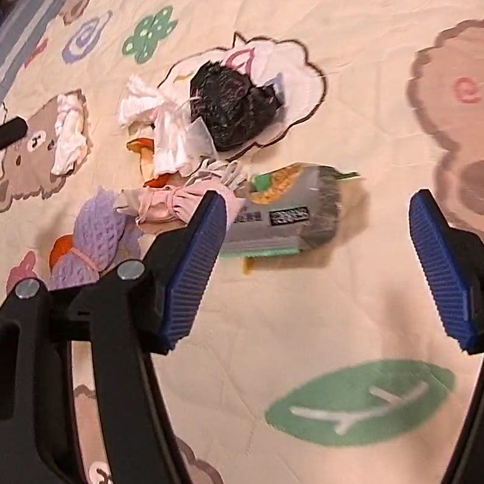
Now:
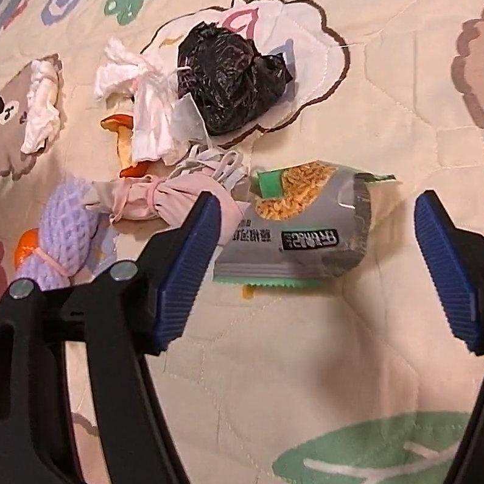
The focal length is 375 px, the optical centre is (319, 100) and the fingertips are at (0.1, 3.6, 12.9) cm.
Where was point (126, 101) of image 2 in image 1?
[147, 128]
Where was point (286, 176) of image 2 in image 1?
[274, 175]
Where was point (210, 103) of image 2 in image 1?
[217, 124]
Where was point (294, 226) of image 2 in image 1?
[277, 207]
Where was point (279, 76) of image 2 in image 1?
[270, 102]
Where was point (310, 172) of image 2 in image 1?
[289, 169]
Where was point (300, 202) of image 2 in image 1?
[281, 189]
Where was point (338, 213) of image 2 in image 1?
[307, 194]
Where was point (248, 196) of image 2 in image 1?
[247, 195]
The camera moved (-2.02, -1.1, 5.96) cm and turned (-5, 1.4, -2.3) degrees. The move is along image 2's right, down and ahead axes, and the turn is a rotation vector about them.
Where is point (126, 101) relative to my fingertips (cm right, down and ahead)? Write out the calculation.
In image 1: (147, 128)
Lens distortion: too large to triangulate
Estimated depth ≈ 29.7 cm
Right of the camera ≈ -16.8 cm
Down from the camera ≈ 0.2 cm
Offset = (right, down, depth) − fingertips = (-16.8, 0.2, 29.7) − (0.1, 3.6, 12.9) = (-16.9, -3.4, 16.8) cm
Is that point where the fingertips would close? no
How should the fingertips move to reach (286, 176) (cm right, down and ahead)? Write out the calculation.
In image 1: (274, 175)
Lens distortion: small
With the camera's turn undone = (274, 175) rotated by (5, -1.4, 2.3) degrees = (263, 140)
Shift in y = 140 − 176 = -36 px
Pixels from centre = 140 − 100 = 40 px
Depth = (focal length × move down − pixels from centre × move ahead) / shift = (375 × (-1.1) − 40 × 5.96) / (-36) = (-412.5 − 238.4) / (-36) = -650.9 / (-36) = 18.1 cm
Right of the camera = (x − centre x) × depth / focal length = (286 − 319) × 18.1 / 375 = -1.6 cm
Down from the camera = (y − centre y) × depth / focal length = (176 − 100) × 18.1 / 375 = 3.7 cm
Offset = (right, down, depth) − fingertips = (-1.6, 3.7, 18.1) − (0.1, 3.6, 12.9) = (-1.7, 0.1, 5.2) cm
Is that point where the fingertips would close? no
